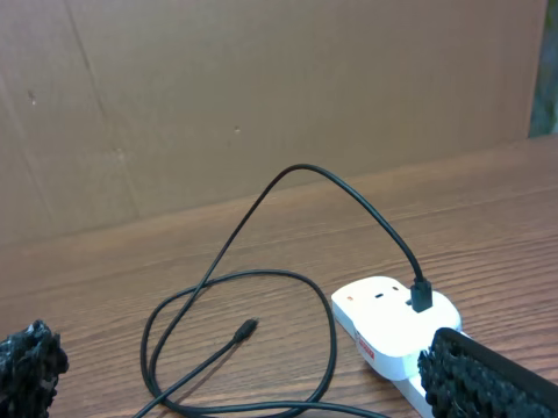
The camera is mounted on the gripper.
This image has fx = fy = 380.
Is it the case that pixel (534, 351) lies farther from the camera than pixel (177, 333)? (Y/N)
N
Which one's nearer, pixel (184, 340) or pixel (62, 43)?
pixel (184, 340)
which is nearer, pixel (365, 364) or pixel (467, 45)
pixel (365, 364)
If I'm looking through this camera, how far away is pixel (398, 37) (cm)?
56.6
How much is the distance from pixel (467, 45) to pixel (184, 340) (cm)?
57.1
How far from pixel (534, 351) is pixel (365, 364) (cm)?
12.1
